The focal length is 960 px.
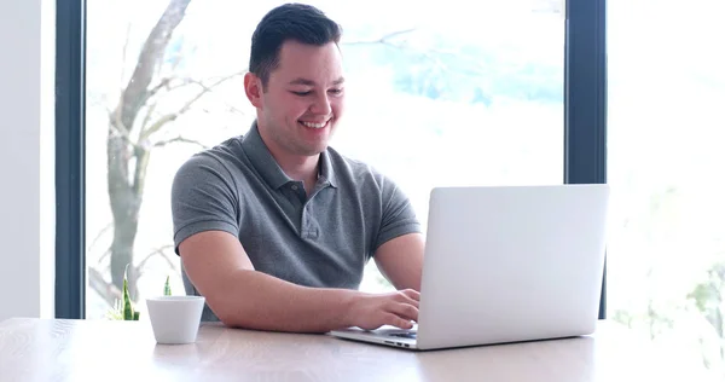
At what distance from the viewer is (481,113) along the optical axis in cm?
334

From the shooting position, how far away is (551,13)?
10.8 ft

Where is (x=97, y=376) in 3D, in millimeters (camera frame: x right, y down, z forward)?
(-384, 269, 1387)

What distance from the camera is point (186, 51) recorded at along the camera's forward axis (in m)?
3.31

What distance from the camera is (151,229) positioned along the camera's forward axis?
3324 millimetres

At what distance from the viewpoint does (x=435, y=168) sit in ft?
11.0

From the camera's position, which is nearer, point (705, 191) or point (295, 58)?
point (295, 58)

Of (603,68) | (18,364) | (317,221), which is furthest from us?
(603,68)

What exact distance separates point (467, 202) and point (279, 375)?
42 cm

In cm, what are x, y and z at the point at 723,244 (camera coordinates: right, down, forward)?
(121, 18, 320)

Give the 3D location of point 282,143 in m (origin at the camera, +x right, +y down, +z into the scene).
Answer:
(-0.20, -0.12, 2.44)

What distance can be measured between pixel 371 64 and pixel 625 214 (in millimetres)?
1012

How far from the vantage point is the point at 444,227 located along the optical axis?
5.07 ft

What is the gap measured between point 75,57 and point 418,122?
1197 millimetres

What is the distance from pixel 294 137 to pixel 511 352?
0.98 metres

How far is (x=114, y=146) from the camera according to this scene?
10.9 ft

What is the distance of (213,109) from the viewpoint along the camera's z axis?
3.32 meters

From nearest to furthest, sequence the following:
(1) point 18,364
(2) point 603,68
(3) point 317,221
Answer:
(1) point 18,364 < (3) point 317,221 < (2) point 603,68

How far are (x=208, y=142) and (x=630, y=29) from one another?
1495mm

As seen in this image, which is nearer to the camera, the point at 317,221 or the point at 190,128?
the point at 317,221

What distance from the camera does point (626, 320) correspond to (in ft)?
10.8

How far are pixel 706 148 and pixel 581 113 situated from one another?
44cm

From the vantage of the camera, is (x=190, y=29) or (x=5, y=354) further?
(x=190, y=29)
